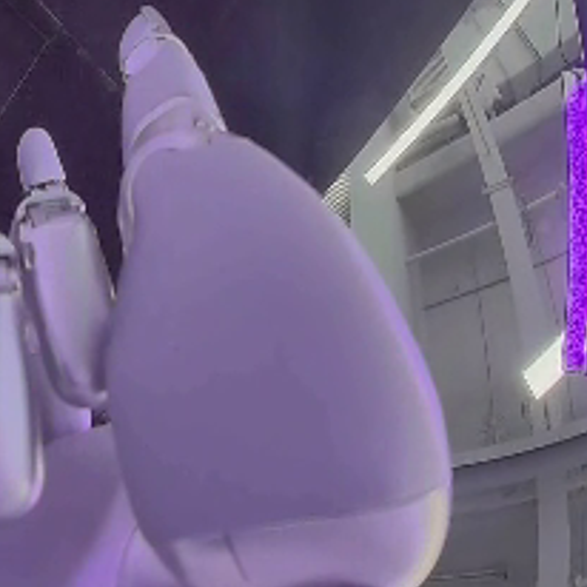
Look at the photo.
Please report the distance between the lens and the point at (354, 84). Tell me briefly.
Looks like 1.27 meters.

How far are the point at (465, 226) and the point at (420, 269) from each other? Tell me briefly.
About 0.43 meters apart.

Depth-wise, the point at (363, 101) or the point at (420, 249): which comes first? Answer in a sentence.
The point at (363, 101) is closer.

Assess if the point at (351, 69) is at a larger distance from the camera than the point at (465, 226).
no

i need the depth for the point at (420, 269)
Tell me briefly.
Close to 3.06 meters.

